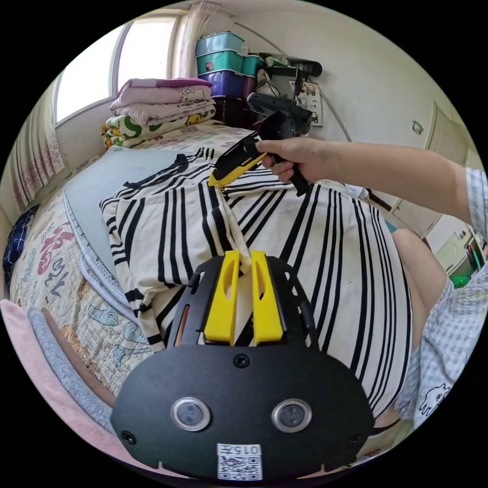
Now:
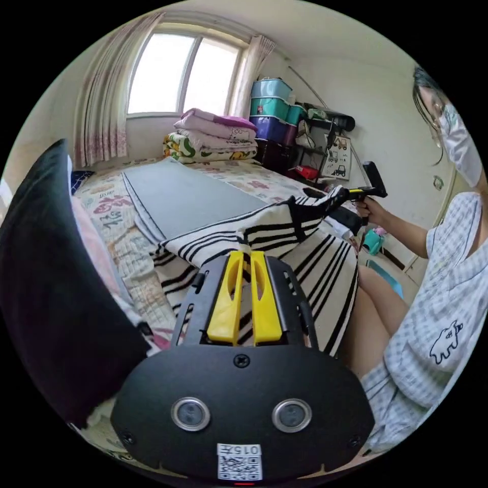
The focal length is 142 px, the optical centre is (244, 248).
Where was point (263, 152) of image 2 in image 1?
[222, 109]
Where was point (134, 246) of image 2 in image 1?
[99, 329]
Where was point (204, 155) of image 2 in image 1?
[153, 129]
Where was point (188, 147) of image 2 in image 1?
[131, 125]
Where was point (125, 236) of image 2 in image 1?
[80, 307]
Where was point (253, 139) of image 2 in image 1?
[208, 96]
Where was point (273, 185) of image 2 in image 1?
hidden
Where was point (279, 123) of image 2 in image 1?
[235, 76]
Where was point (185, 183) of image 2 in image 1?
[137, 170]
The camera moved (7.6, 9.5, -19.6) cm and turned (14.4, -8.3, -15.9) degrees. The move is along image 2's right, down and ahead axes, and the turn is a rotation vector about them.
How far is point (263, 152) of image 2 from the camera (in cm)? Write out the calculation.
Match in image 1: (222, 109)
Lens distortion: too large to triangulate
Depth ≈ 166.3 cm
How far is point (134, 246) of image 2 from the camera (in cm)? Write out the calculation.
Match in image 1: (99, 329)
Lens distortion: too large to triangulate
Depth ≈ 32.5 cm
